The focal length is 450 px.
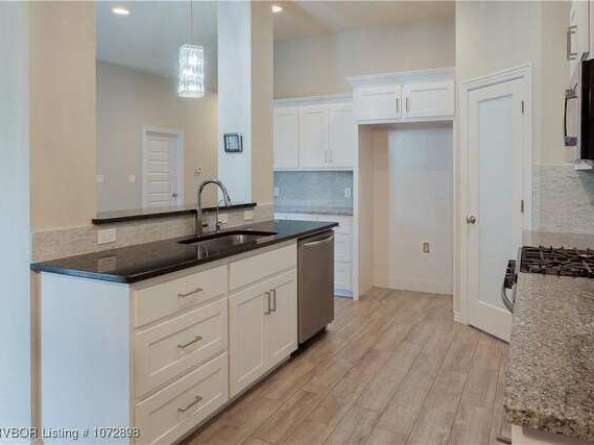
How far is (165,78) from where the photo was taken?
25.5 ft

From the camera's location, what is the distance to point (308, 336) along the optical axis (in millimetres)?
3358

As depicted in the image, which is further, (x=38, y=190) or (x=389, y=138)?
(x=389, y=138)

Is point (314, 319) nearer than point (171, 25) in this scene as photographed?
Yes

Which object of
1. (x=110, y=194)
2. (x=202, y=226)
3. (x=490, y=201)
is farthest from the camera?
(x=110, y=194)

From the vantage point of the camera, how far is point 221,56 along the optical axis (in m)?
3.72

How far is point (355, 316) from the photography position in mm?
4266

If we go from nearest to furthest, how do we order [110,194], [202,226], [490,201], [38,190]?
[38,190] → [202,226] → [490,201] → [110,194]

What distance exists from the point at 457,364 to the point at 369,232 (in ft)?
7.39

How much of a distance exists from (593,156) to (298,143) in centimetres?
388

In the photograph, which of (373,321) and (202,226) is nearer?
(202,226)

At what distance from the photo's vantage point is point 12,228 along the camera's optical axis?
6.82ft

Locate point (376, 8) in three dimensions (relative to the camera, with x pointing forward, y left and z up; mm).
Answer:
(4625, -823, 2215)

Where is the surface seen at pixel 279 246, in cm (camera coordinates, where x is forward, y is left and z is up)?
(293, 11, -16)

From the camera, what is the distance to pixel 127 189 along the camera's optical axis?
23.7 feet

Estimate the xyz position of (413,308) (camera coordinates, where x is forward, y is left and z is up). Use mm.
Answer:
(4449, -1169, -865)

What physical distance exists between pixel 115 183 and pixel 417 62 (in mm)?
4771

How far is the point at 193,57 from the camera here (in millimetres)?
3697

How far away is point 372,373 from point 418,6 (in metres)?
3.66

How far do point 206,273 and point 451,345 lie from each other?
7.12 ft

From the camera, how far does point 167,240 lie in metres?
2.75

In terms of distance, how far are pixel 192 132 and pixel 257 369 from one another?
6.39 metres

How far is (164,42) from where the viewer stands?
228 inches
